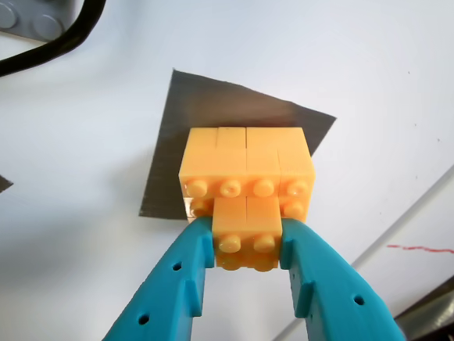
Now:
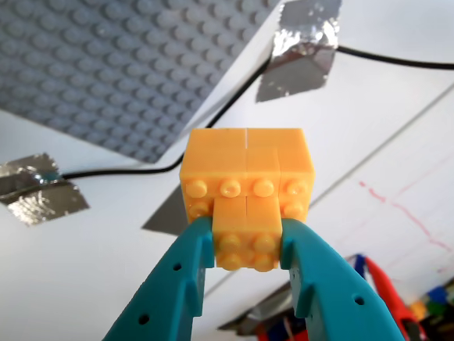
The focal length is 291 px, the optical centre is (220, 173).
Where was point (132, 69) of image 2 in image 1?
out of view
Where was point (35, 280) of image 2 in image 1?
[22, 310]
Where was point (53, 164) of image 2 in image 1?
out of view
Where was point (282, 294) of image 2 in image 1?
[438, 299]
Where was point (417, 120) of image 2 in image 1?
out of view
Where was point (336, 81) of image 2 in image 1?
out of view
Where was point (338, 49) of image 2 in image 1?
out of view
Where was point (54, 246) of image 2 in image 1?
[10, 259]
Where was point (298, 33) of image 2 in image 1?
out of view
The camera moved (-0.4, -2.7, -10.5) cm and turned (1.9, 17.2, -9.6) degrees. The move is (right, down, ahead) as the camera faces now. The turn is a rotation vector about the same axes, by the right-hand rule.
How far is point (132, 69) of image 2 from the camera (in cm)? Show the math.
Same point in image 1: out of view, so can't triangulate
Depth by eye ≈ 12.6 cm
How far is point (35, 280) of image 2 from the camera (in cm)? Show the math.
Same point in image 1: (22, 310)
Lens distortion: too large to triangulate
Depth by eye ≈ 20.0 cm
